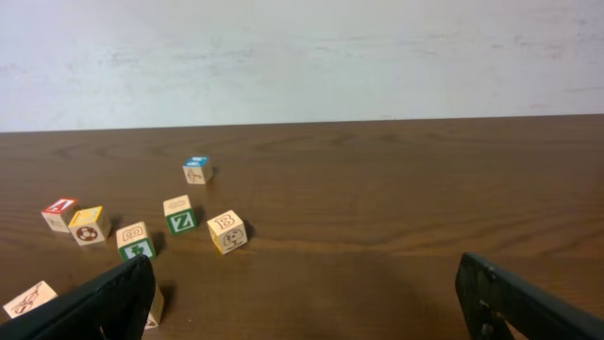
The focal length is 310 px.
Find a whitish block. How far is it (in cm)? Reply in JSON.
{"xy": [227, 228], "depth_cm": 31.9}
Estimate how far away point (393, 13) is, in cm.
49.5
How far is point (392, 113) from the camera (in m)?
0.579
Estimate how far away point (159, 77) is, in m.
0.589
